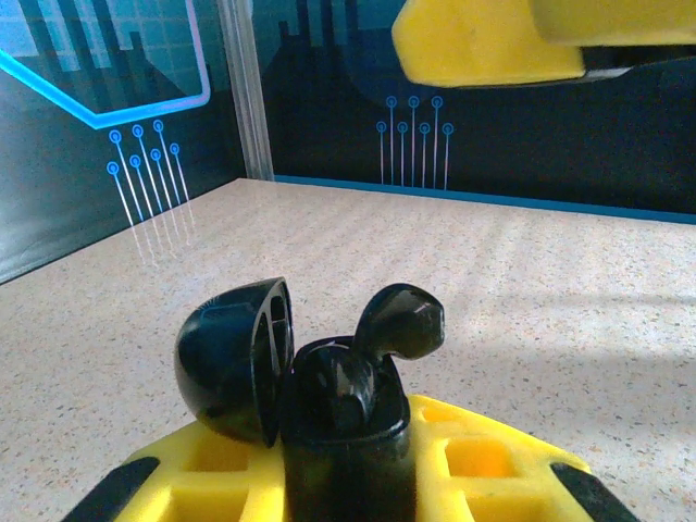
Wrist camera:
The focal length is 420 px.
how far away is the open case at (337, 408) from the camera in this shot
5.9cm

What is the depth value of the spot at (599, 32)?
6.4cm

Estimate depth: the spot at (280, 343).
8.4cm

From this vantage point, how far off is the spot at (204, 315)?
6.6cm

